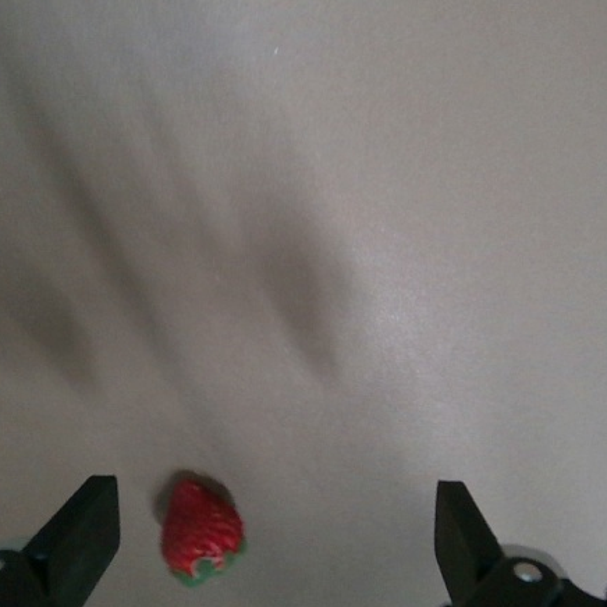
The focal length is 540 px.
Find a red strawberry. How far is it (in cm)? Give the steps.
Location: (203, 540)
Edges: (169, 505), (228, 565)
Span in pixels = √((228 - 169)² + (565 - 505)²) = 84 px
True span ≈ 3.2 cm
Depth = focal length · true span / span in pixels = 540 · 3.2 / 84 = 20.6 cm
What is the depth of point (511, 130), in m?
0.194
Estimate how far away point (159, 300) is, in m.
0.193
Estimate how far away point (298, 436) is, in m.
0.215
